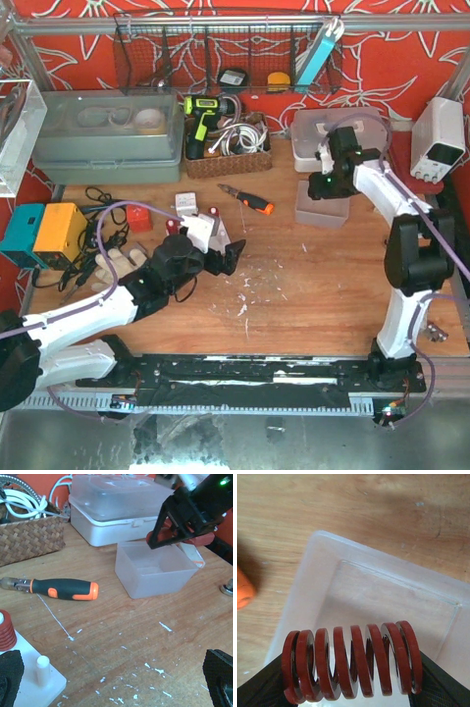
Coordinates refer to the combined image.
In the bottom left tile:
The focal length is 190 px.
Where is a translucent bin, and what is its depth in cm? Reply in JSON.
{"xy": [156, 578], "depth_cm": 35.3}
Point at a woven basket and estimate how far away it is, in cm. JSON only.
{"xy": [1, 546], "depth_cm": 34.0}
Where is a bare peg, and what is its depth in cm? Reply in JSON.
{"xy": [42, 668], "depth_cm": 18.9}
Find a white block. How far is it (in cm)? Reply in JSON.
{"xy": [26, 687], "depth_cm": 22.4}
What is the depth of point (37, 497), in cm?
39.2
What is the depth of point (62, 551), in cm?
45.3
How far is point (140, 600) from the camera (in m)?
0.387
